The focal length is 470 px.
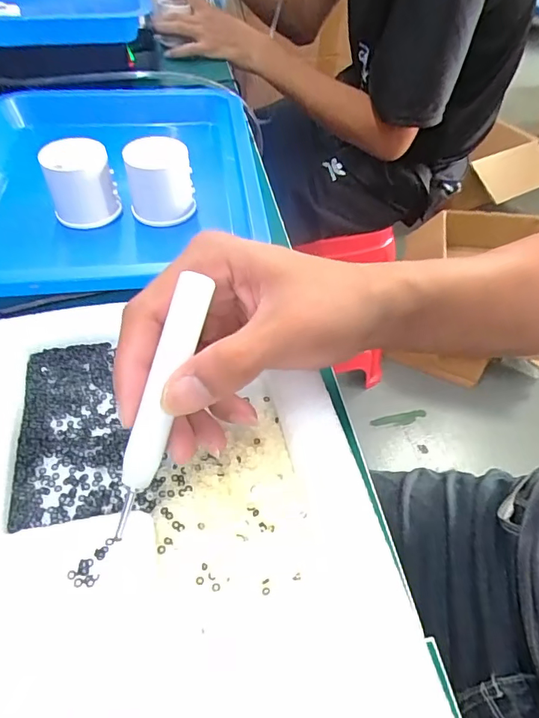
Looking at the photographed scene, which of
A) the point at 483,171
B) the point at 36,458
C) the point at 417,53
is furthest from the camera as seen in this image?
the point at 483,171

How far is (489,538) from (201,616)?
0.985ft

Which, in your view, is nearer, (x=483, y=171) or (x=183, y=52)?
(x=183, y=52)

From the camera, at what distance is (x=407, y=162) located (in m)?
0.796

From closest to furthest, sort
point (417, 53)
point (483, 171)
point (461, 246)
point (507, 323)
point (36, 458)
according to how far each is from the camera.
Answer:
1. point (36, 458)
2. point (507, 323)
3. point (417, 53)
4. point (461, 246)
5. point (483, 171)

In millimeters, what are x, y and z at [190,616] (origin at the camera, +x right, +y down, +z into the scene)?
(-33, 107, 198)

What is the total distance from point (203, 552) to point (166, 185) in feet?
0.921

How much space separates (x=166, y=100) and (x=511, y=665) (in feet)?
2.021

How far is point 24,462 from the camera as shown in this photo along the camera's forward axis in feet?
0.792

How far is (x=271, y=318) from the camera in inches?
7.83

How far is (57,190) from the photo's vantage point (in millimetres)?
377

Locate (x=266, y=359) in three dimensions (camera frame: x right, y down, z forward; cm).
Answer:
(-0.1, 0.0, 19.4)

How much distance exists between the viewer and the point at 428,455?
43.92 inches

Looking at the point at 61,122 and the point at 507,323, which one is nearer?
the point at 507,323

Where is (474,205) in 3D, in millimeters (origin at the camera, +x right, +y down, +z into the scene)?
(775, -580, 1791)

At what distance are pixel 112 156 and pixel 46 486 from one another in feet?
1.498

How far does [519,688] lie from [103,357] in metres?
0.354

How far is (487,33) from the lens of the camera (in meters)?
0.645

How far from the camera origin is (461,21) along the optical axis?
599 mm

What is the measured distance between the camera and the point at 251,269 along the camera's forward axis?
0.704 feet

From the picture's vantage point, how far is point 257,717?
6.79 inches

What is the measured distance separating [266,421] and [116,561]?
4.04 inches

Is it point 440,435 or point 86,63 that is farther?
point 440,435
